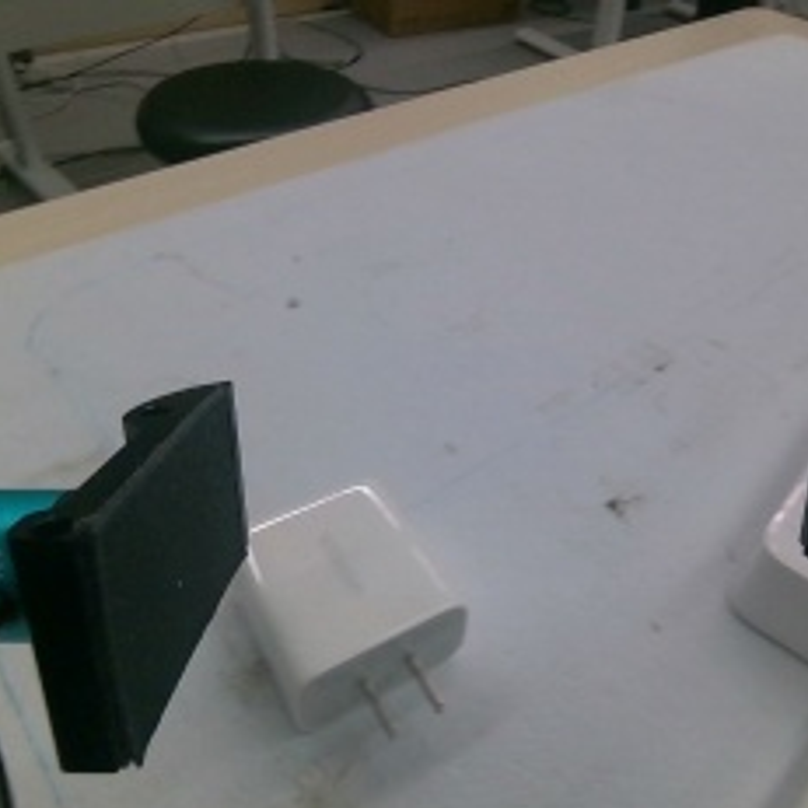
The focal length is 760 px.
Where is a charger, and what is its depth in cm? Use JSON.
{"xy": [355, 606], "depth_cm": 18.0}
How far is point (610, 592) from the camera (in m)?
0.22
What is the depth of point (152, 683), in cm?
7.6
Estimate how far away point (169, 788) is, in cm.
17.2
